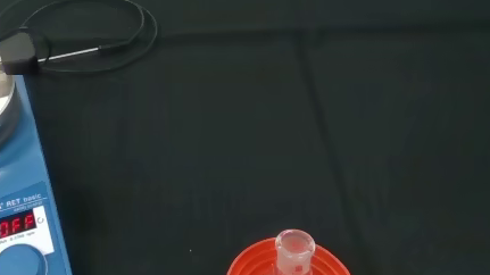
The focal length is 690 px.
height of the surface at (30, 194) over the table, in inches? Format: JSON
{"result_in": 1.9}

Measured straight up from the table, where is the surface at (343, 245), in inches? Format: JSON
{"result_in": 0.0}

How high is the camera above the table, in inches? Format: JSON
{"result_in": 19.5}

